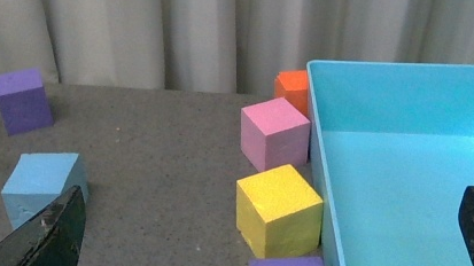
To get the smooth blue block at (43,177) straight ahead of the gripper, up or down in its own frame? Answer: Down
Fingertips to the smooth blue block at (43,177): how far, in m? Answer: Approx. 0.384 metres
